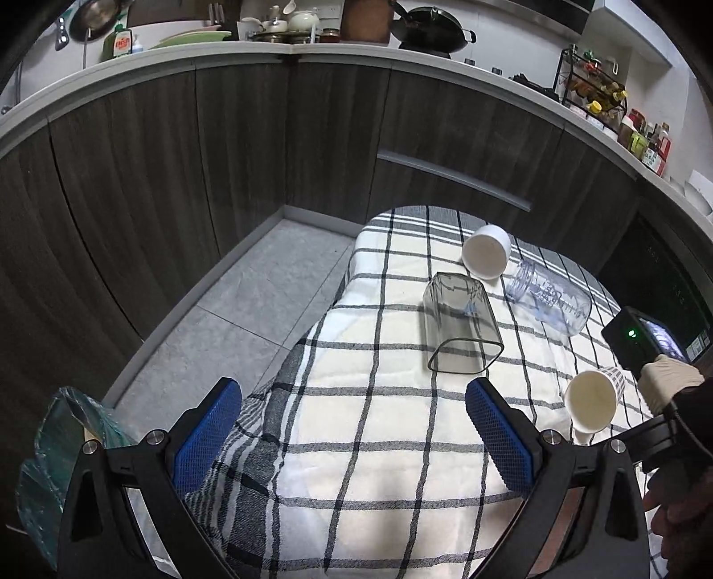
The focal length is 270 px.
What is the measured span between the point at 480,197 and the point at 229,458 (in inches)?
39.80

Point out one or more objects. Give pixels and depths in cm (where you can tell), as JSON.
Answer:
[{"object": "white cup", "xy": [486, 257], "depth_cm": 34.8}, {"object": "checked cloth", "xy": [379, 445], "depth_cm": 20.4}, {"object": "smoky clear square cup", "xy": [459, 332]}, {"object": "clear plastic jar", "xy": [550, 303]}]

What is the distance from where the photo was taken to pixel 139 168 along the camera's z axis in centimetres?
43.0

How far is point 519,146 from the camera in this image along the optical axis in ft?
2.199

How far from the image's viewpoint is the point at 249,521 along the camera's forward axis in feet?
0.407

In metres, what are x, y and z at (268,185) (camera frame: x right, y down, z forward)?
(-0.341, -0.478, 1.005)

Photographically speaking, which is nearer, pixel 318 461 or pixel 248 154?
pixel 318 461

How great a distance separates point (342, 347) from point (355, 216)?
0.944 m

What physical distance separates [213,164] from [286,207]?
55.2 cm

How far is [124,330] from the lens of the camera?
54.7cm

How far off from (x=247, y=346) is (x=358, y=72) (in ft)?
3.227

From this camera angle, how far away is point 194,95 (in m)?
0.462

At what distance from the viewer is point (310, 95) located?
31.26 inches

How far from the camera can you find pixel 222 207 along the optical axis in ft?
2.618

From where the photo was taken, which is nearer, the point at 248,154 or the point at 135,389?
the point at 135,389

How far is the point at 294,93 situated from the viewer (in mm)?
801

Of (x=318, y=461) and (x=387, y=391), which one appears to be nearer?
(x=318, y=461)

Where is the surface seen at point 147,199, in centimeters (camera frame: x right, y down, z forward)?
(-50.0, -25.2, 49.5)
